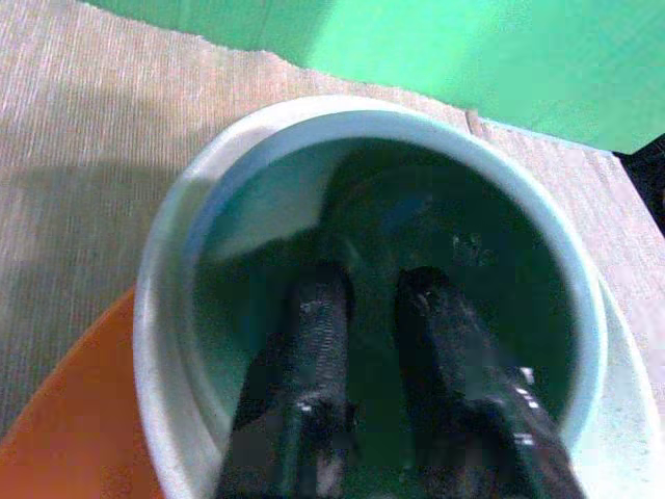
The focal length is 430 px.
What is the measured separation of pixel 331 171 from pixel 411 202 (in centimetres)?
2.4

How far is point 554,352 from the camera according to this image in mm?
95

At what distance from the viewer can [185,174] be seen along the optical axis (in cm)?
10.0

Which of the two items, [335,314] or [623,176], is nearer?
[335,314]

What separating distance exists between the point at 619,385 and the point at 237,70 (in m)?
0.221

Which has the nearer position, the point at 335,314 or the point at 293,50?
the point at 335,314

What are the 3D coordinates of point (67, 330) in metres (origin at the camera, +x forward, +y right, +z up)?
(0.142, -0.091, -0.027)

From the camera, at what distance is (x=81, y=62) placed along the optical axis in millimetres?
187

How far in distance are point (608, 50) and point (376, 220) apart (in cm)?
24.2

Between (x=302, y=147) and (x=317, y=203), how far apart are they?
23mm

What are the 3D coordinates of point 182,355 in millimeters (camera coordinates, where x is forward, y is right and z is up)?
(89, -32, -22)

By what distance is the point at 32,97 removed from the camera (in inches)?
6.73

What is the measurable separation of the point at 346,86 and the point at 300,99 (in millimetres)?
93

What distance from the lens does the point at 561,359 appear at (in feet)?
0.305

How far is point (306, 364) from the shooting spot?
0.063 m

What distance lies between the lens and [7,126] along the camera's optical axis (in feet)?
0.531

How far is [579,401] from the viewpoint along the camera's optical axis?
0.293ft

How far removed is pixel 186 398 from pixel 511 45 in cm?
25.9

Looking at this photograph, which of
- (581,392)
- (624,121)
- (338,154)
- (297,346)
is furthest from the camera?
(624,121)

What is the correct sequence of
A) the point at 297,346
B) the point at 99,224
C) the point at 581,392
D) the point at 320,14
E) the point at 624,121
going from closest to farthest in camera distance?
the point at 297,346 < the point at 581,392 < the point at 99,224 < the point at 320,14 < the point at 624,121

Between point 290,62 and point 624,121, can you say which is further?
point 624,121

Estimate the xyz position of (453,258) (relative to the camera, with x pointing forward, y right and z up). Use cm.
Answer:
(11.5, 3.2, -0.2)

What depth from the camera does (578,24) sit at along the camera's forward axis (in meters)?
0.239
